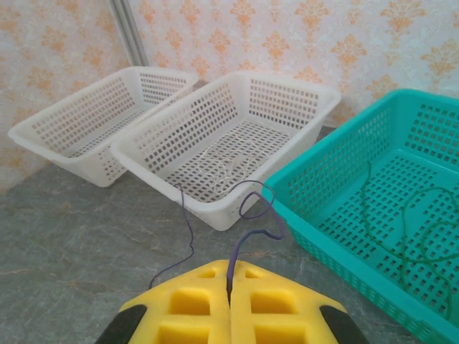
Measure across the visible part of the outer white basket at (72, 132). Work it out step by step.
True size ≈ 31.8 cm
Opposite edges: (51, 160), (195, 83)
Size in the image = √((195 - 51)² + (160 - 83)²) = 163 px
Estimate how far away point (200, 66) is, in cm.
71.1
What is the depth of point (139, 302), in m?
0.066
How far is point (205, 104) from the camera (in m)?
0.587
